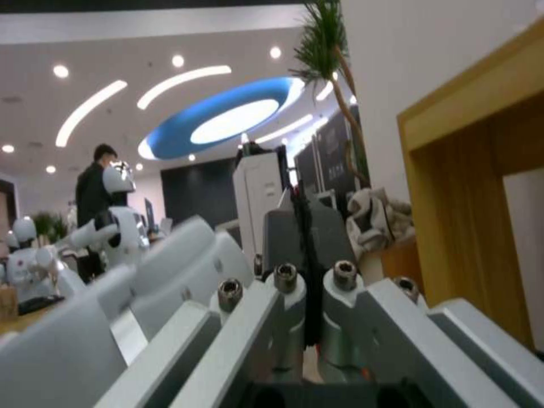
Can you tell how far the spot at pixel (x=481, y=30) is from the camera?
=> Maybe 109.8 cm.
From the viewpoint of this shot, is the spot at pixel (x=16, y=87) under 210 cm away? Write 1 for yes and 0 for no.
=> 0
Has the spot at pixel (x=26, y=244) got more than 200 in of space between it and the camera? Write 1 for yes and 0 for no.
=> 0
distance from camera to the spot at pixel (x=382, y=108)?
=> 170.1 cm.
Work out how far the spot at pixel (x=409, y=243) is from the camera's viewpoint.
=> I'd estimate 106.5 cm.
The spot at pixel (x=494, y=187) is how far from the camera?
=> I'd estimate 98.8 cm.
